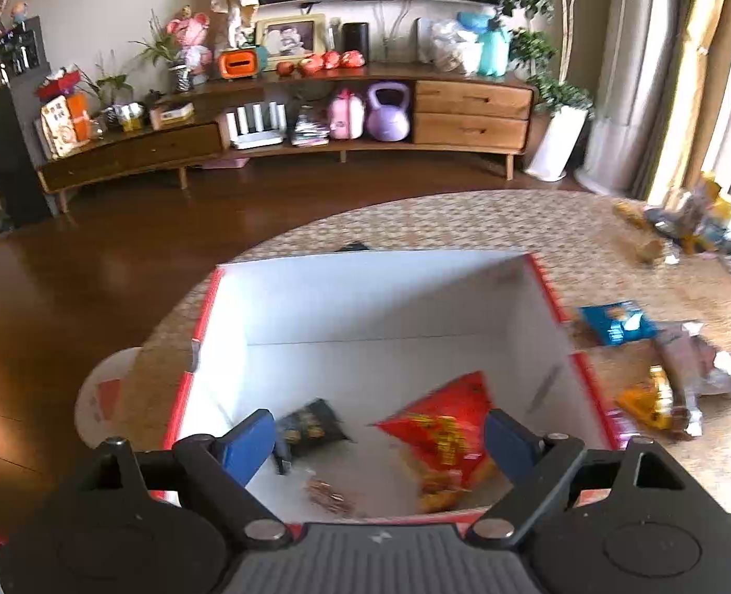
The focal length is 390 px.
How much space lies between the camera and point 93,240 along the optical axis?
149.3cm

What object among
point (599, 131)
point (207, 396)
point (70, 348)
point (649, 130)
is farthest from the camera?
point (599, 131)

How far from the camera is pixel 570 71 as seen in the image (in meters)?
1.42

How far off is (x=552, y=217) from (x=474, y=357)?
33.3 cm

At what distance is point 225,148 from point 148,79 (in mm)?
676

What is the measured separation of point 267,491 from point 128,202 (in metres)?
1.91

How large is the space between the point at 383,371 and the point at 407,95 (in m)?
1.43

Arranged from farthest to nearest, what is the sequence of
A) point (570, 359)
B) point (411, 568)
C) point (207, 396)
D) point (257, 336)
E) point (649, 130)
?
point (649, 130) → point (257, 336) → point (207, 396) → point (570, 359) → point (411, 568)

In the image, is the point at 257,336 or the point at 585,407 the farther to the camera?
the point at 257,336

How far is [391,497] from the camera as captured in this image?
0.27 metres

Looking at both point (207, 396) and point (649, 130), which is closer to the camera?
point (207, 396)

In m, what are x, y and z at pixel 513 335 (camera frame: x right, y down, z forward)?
(0.146, 0.037, 0.366)

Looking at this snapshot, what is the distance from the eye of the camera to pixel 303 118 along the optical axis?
158.7 centimetres

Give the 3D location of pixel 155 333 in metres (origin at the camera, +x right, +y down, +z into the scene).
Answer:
(-0.246, 0.039, 0.409)

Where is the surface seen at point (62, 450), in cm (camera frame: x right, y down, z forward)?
(-87.9, 41.8, 80.3)

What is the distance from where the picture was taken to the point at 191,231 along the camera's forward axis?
57.92 inches

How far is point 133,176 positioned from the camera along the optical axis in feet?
6.21

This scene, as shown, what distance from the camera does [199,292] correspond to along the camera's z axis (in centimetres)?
45.6

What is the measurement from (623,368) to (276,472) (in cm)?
36.6

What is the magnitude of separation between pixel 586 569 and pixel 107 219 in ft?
6.85

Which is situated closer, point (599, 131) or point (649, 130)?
point (649, 130)

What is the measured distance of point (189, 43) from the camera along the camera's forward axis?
139.7cm

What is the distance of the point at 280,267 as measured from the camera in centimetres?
32.5
